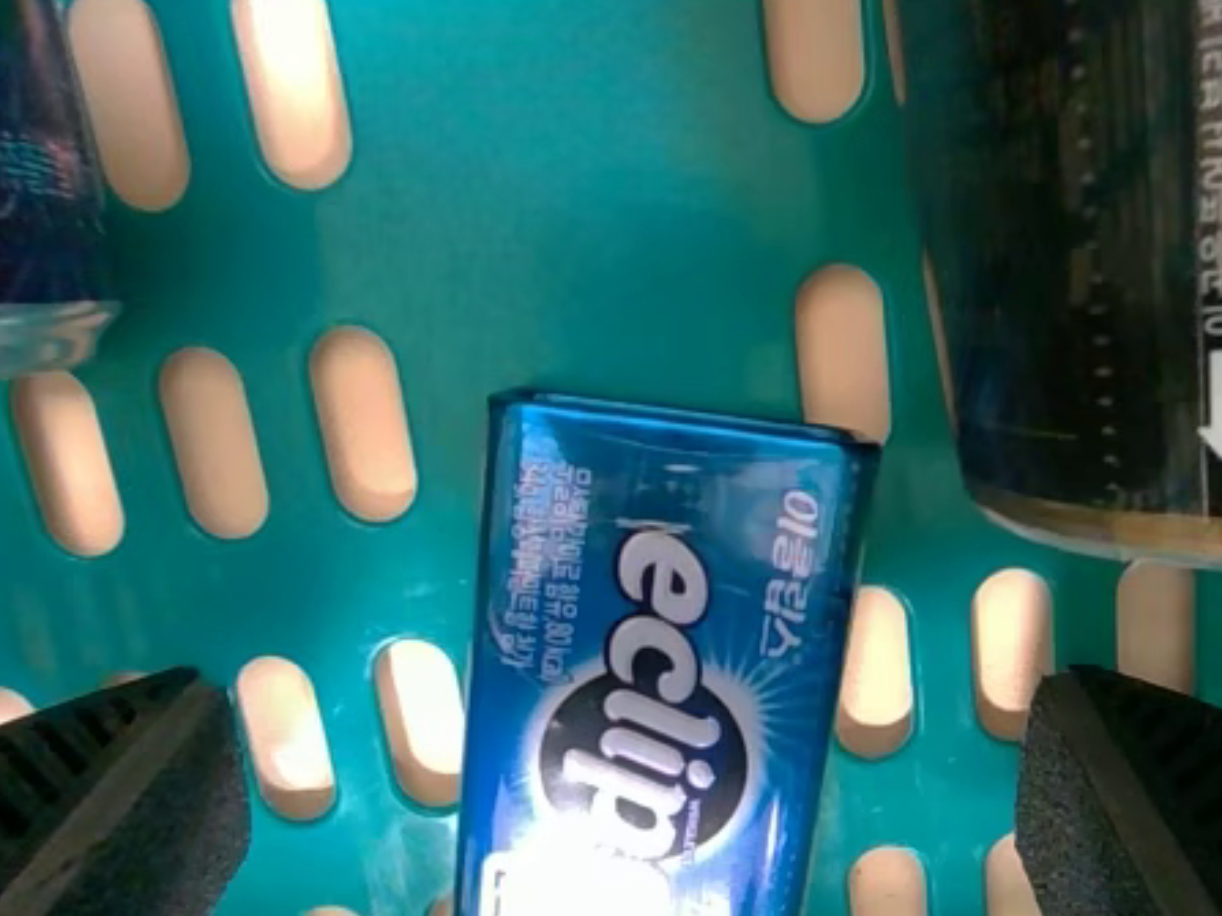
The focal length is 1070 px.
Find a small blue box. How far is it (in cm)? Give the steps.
Location: (668, 564)
Edges: (469, 733), (822, 777)
Size in the image = sqrt((822 - 469)^2 + (777 - 733)^2) = 356 px
True size ≈ 3.9 cm
Depth = focal length * true size / size in the image = 1070 * 3.9 / 356 = 11.7 cm
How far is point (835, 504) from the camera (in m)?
0.109
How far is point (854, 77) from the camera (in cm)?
11.4
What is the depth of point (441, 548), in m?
0.129
